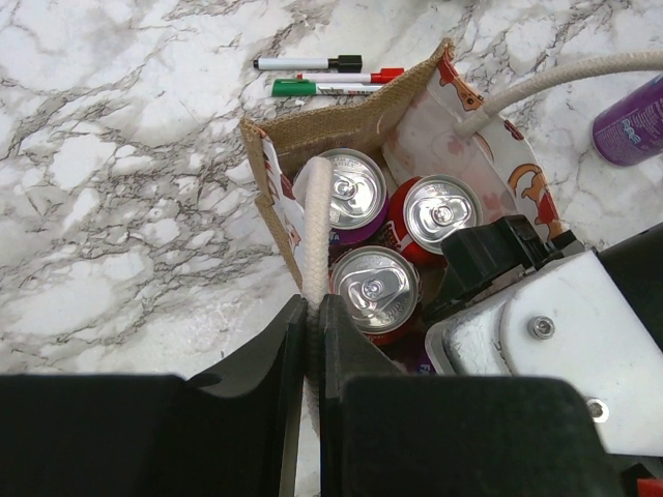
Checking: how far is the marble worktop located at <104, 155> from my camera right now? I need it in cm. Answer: The marble worktop located at <104, 155> sits about 35.4 cm away.
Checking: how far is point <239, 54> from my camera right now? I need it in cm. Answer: Close to 38.7 cm.
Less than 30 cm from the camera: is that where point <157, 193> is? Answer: No.
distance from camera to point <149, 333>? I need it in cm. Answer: Roughly 33.4 cm from the viewpoint.
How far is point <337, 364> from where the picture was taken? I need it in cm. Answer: The camera is 8.4 cm from point <337, 364>.
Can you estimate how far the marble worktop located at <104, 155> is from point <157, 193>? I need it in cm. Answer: 5.8 cm
